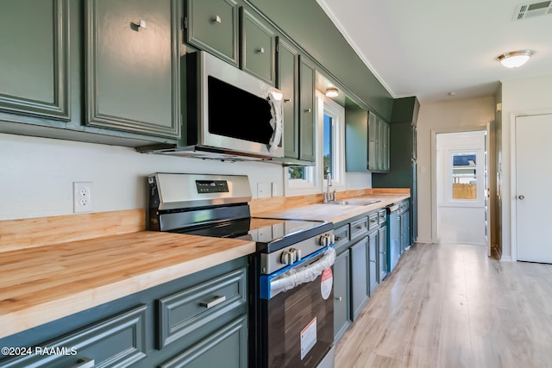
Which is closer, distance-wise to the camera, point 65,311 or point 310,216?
point 65,311

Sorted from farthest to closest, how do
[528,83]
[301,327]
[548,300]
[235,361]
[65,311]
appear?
[528,83] > [548,300] > [301,327] > [235,361] > [65,311]

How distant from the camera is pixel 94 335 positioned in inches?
28.5

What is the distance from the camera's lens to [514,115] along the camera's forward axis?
439cm

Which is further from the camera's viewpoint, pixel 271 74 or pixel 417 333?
pixel 417 333

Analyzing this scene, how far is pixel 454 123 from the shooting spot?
5.52 meters

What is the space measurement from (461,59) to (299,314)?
3.63 m

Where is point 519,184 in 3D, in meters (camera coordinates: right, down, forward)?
(3.32, 0.00, 4.38)

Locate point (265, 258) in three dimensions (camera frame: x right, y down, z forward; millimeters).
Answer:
(-42, 287, 1241)

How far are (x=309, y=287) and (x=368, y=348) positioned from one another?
920 mm

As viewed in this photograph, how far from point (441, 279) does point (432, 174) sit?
2565 mm

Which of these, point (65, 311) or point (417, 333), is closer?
point (65, 311)

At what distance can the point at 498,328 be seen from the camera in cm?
239

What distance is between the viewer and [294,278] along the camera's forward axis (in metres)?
1.41

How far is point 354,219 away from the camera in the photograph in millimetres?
2436

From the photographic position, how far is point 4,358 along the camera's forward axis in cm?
58

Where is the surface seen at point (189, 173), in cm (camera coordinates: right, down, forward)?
(-46, -6, 171)

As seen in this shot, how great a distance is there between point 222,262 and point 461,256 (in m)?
4.69

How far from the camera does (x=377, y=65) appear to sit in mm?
3893

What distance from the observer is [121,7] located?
1.10 m

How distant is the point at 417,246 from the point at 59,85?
5530mm

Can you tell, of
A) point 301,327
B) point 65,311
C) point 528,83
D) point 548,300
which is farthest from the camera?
point 528,83

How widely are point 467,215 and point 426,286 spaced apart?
574 cm
